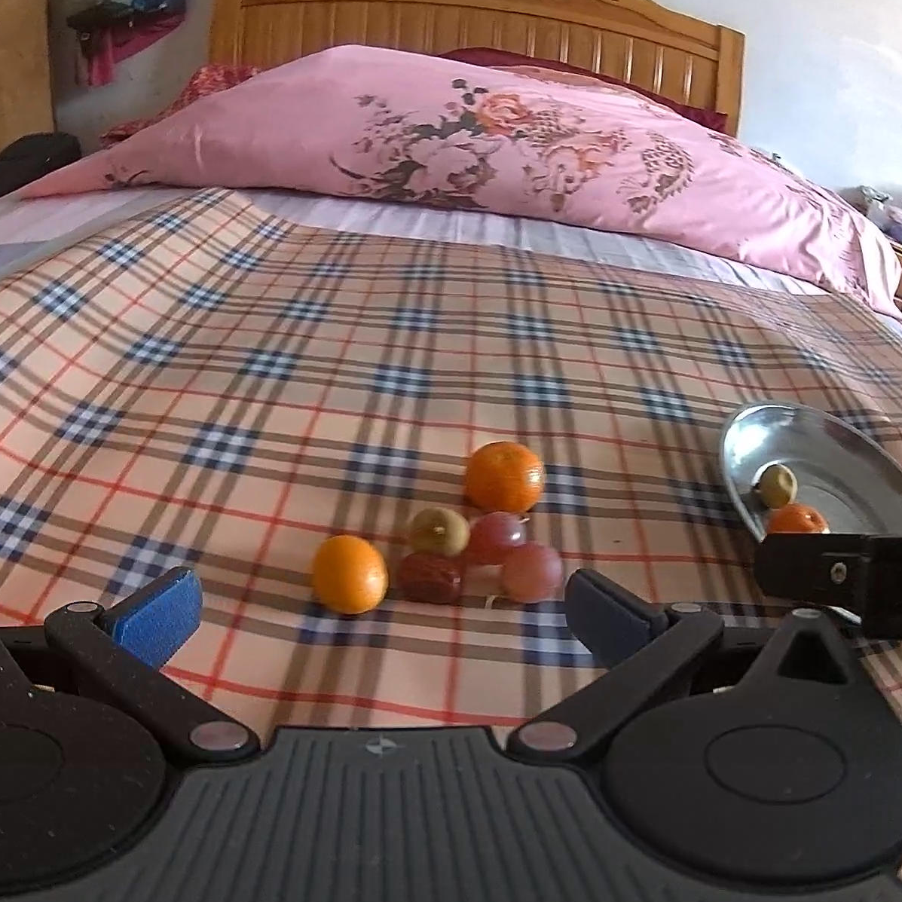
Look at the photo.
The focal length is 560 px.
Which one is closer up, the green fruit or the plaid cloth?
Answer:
green fruit
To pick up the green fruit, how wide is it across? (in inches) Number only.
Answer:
1.2
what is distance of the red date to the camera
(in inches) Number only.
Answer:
9.8
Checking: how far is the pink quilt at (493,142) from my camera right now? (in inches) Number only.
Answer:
29.5
